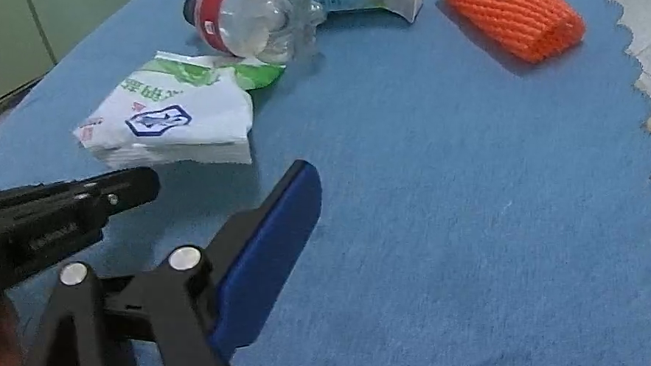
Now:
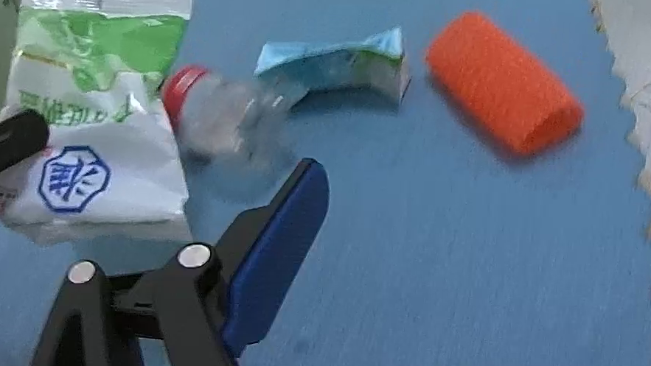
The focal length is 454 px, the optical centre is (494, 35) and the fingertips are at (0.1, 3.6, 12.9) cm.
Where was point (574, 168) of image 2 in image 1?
[577, 76]
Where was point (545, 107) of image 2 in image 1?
[550, 20]
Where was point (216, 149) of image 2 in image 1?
[252, 54]
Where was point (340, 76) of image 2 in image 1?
out of view
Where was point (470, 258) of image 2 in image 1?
[480, 150]
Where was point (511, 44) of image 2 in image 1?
out of view
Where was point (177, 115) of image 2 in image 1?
[216, 20]
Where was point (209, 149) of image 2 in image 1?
[246, 56]
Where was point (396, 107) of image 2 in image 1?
[409, 27]
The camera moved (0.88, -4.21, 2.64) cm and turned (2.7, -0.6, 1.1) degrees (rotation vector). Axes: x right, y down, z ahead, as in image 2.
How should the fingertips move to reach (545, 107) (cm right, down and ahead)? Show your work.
Same point in image 1: (550, 20)
Lens distortion: small
With the camera's turn undone = (550, 20) rotated by (-2.7, 0.6, -1.1) degrees = (555, 40)
Disparity in y = 40 - 107 = -67 px
Pixels from centre = 40 - 35 = 5 px
Depth = (focal length * move down - pixels from centre * move ahead) / disparity = (454 * (-4.21) - 5 * 2.64) / (-67) = (-1911.34 - 13.2) / (-67) = -1924.54 / (-67) = 28.7 cm
Right of the camera = (x - centre x) * depth / focal length = (545 - 494) * 28.7 / 454 = 3.2 cm
Down from the camera = (y - centre y) * depth / focal length = (107 - 35) * 28.7 / 454 = 4.6 cm
From the fingertips = (right, down, depth) - fingertips = (3.2, 4.6, 28.7) - (0.1, 3.6, 12.9) = (3.1, 1.0, 15.8) cm
Is that point where the fingertips would close? no
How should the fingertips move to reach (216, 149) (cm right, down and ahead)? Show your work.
Same point in image 1: (252, 54)
Lens distortion: too large to triangulate
Estimated depth ≈ 24.8 cm
Right of the camera ≈ -18.1 cm
Down from the camera ≈ 7.5 cm
From the fingertips = (right, down, depth) - fingertips = (-18.1, 7.5, 24.8) - (0.1, 3.6, 12.9) = (-18.2, 3.9, 11.9) cm
Is that point where the fingertips would close? no
